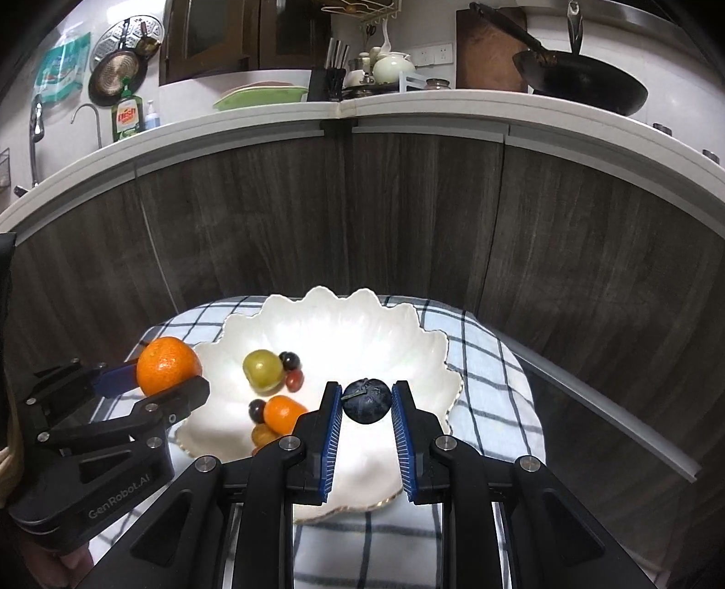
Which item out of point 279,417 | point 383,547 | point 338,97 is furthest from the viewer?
point 338,97

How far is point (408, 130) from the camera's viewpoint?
0.440 m

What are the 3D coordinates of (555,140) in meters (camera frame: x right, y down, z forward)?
(0.247, -0.204, 0.263)

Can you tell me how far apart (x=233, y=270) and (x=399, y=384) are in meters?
0.534

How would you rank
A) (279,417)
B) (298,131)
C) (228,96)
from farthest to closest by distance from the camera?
(228,96) → (298,131) → (279,417)

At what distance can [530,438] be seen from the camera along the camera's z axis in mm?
233

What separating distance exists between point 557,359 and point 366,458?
34.6cm

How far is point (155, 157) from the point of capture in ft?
1.157

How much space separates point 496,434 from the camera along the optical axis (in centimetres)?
24.3

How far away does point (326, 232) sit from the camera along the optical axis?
674mm

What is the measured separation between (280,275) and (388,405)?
1.873 feet

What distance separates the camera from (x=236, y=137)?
0.437 m

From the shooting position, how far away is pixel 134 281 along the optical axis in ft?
1.337

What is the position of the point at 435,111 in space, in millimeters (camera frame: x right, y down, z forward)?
(111, -287, 364)

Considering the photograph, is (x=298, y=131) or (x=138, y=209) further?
(x=298, y=131)

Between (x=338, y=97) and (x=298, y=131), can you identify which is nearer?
(x=298, y=131)

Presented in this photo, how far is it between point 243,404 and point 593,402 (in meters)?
0.519

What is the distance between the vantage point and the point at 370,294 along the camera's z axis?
0.359m

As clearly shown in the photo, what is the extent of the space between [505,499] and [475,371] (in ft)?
0.942

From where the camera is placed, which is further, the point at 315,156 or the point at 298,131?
the point at 315,156

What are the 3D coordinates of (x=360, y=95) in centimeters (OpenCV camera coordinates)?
(-0.9, -80.5, 93.2)

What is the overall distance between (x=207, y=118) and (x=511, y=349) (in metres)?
0.669

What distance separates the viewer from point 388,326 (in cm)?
34.0
